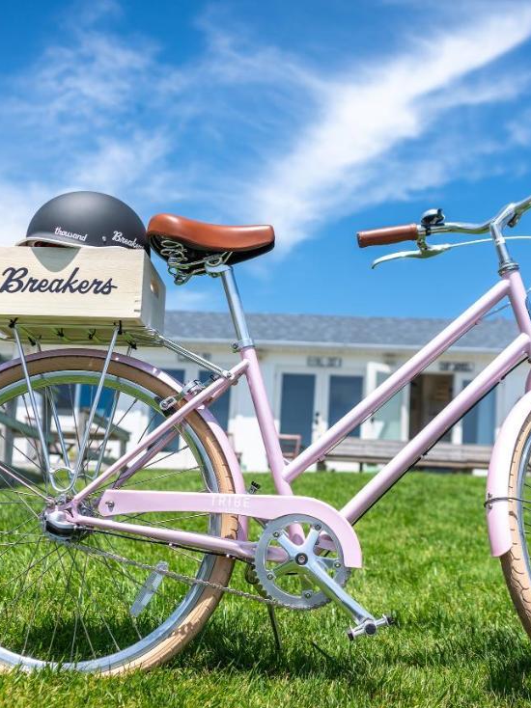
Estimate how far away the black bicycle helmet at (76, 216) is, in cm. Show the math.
Endpoints: (27, 227), (146, 230)
Actual size ≈ 34.6 cm
Size in pixels = sqrt((146 - 27)^2 + (230 - 227)^2) = 119 px
Focal length ≈ 760 px
Distance = focal length * actual size / size in pixels = 760 * 34.6 / 119 = 221.0 cm
